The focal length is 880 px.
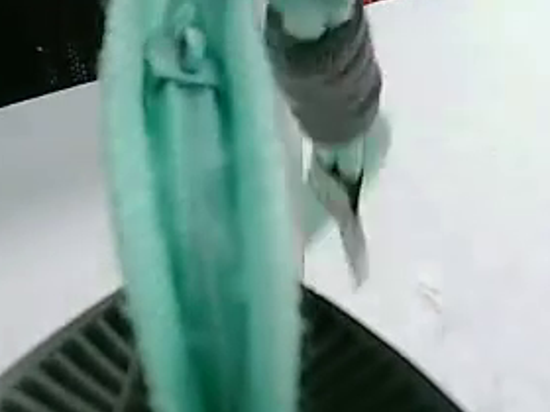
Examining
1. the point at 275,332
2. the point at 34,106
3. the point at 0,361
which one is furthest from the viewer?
the point at 34,106

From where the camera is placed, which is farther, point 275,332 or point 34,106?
point 34,106

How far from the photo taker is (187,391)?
0.11 m

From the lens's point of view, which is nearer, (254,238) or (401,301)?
(254,238)

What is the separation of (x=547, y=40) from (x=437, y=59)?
6.6 centimetres

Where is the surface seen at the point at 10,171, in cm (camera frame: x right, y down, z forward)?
(-13.2, -1.7, 44.0)

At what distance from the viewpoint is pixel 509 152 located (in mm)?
427

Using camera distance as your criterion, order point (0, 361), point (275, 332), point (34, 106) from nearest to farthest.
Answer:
1. point (275, 332)
2. point (0, 361)
3. point (34, 106)

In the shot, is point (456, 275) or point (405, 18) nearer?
point (456, 275)

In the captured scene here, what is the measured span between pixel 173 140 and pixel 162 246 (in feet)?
0.04

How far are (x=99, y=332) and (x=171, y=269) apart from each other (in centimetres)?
2.0

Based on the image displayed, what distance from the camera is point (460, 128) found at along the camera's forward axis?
0.44m

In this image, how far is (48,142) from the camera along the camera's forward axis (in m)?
0.46

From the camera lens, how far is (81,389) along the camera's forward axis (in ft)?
0.38

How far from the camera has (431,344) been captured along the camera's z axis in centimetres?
33.9

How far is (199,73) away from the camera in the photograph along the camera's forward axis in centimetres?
11.7

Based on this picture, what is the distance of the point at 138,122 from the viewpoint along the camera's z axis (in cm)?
11.4

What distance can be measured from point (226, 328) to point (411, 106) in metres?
0.36

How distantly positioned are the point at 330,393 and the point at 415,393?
11 millimetres

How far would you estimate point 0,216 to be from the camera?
1.358 ft

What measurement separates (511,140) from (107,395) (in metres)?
0.35

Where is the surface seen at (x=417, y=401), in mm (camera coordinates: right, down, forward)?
(17, 24, 113)

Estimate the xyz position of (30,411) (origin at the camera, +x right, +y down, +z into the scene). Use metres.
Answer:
(-0.030, 0.025, 0.111)
